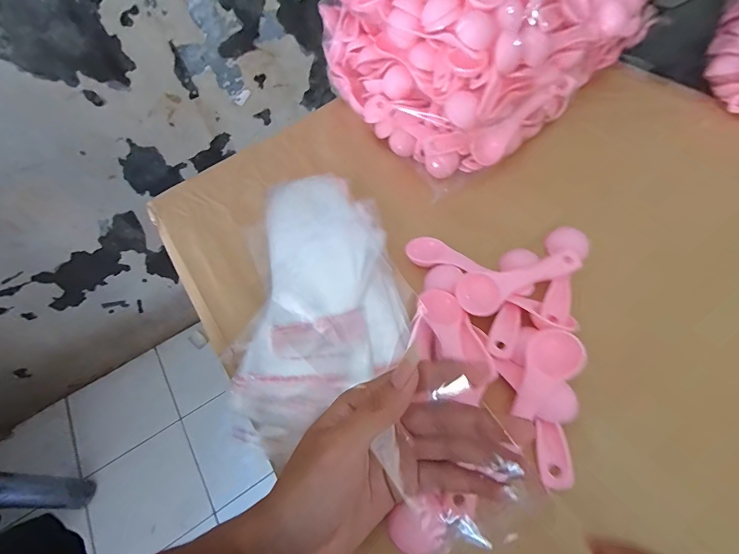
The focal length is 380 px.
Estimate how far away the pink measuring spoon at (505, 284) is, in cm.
31.5
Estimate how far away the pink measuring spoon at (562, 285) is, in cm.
32.2
